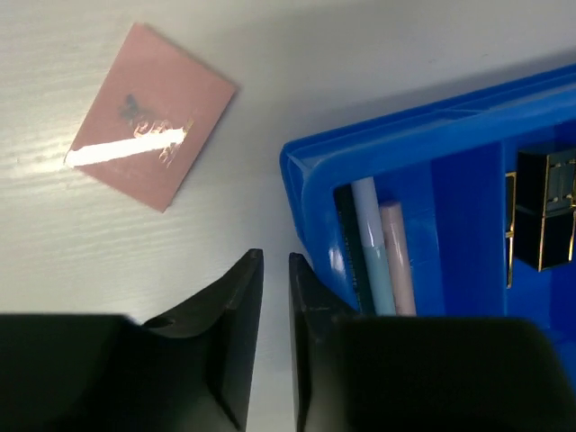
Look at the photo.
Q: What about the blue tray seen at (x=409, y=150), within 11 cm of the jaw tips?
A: yes
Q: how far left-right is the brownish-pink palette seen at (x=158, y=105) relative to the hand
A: left 5.6 cm
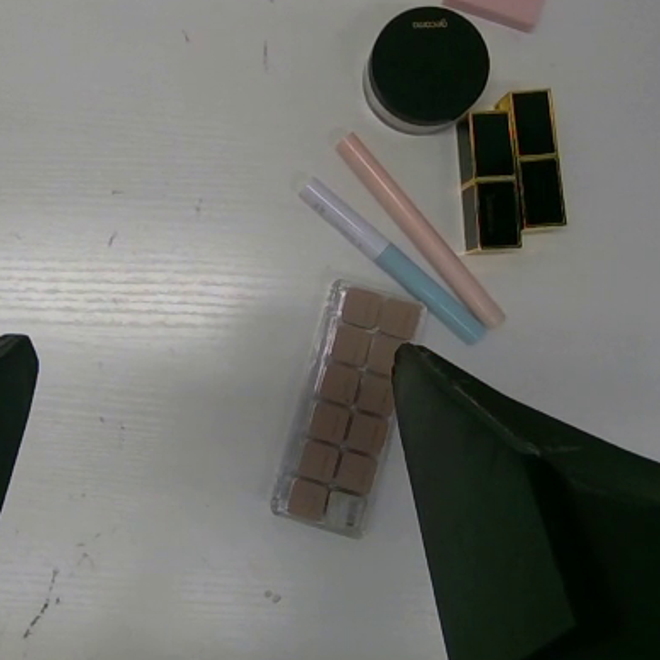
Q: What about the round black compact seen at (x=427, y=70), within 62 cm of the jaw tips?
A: yes
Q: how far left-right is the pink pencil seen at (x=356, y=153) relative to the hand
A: right 7.0 cm
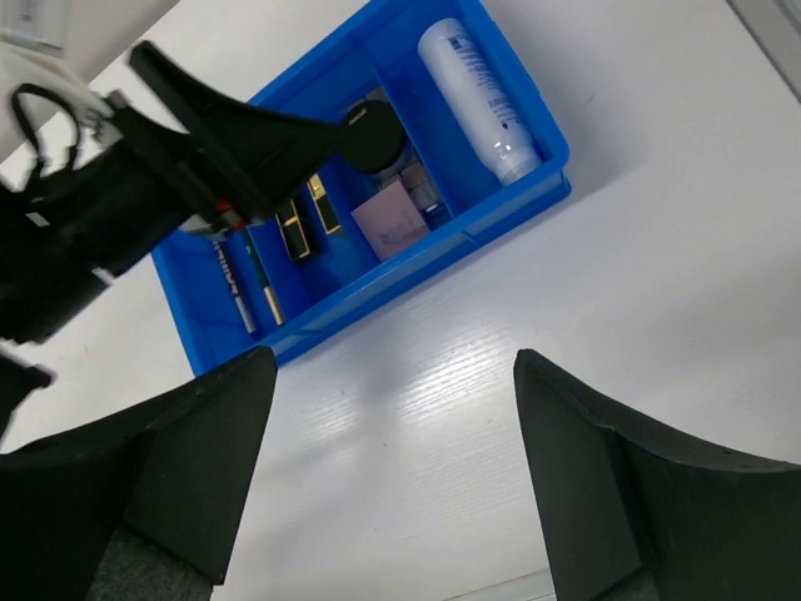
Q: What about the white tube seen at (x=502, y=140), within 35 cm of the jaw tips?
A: yes
